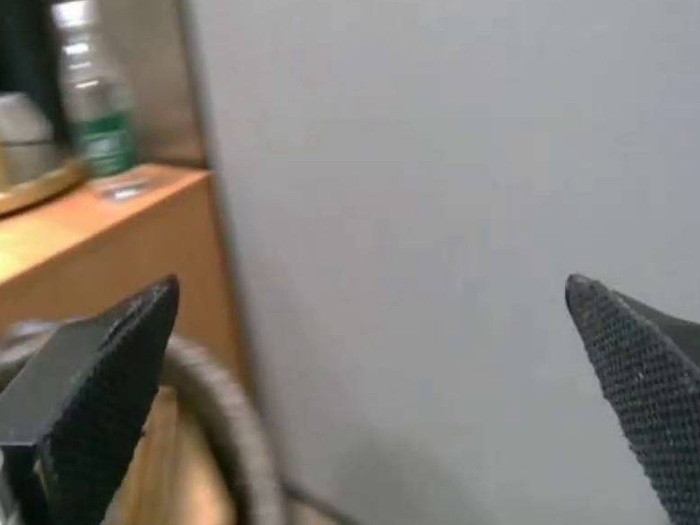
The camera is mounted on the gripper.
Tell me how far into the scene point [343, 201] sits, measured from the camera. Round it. Approximately 0.42 m.
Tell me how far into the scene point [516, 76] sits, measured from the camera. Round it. Approximately 0.30 m.
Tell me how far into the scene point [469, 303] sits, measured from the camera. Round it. Approximately 0.38 m.
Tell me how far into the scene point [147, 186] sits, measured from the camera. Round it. Approximately 0.56 m.
